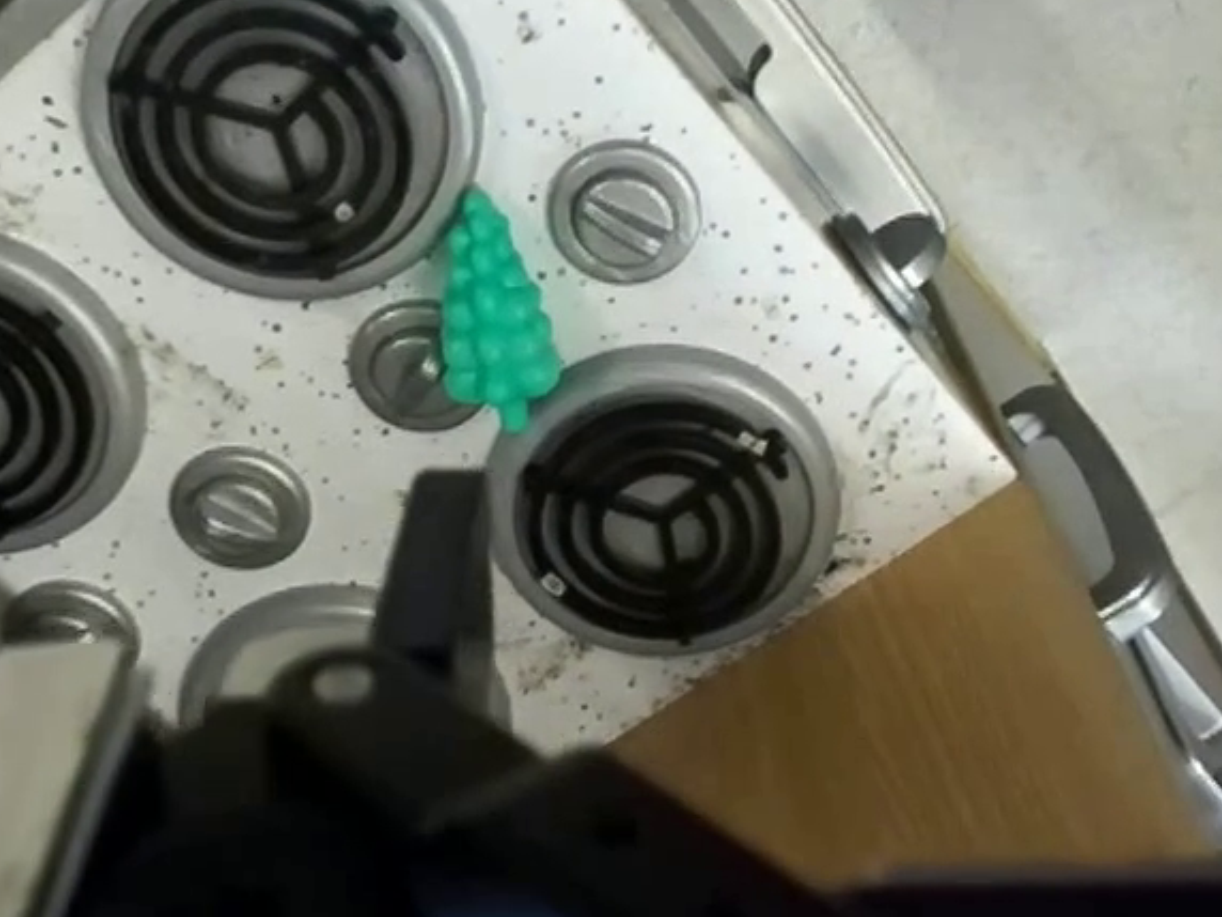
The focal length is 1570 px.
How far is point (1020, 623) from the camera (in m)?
0.539
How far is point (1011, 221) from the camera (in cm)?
117.1
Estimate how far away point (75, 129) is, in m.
0.538
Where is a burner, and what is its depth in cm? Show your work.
Location: (274, 97)
Edge pixels: (84, 107), (475, 107)
Size in the image = 475 - 84 = 391 px
True size ≈ 13.1 cm
Distance = focal length · true size / size in the image = 1570 · 13.1 / 391 = 52.6 cm
